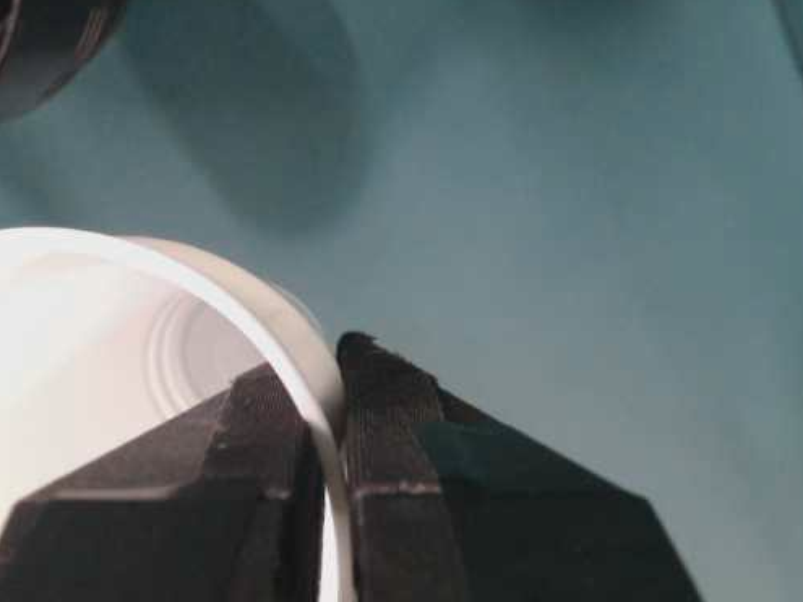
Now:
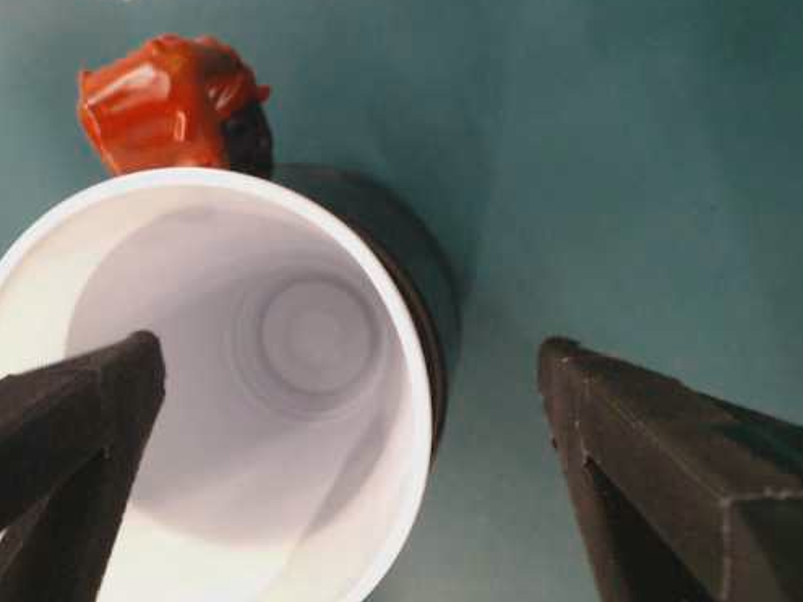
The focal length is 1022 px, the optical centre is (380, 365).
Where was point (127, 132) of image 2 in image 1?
out of view
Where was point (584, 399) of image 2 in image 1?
on the gripper
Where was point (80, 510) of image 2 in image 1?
on the gripper
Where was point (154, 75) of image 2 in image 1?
out of view
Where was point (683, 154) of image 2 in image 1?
out of view
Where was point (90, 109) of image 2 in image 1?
out of view
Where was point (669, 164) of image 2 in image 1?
out of view
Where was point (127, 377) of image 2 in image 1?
on the gripper
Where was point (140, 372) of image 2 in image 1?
on the gripper
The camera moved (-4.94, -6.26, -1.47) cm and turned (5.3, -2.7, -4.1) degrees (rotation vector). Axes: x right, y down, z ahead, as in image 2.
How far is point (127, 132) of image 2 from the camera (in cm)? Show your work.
Same point in image 1: out of view, so can't triangulate
Depth by eye ≈ 17.4 cm
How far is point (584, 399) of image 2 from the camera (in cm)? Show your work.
Same point in image 1: it moves with the camera, so can't triangulate
Depth by eye ≈ 10.6 cm
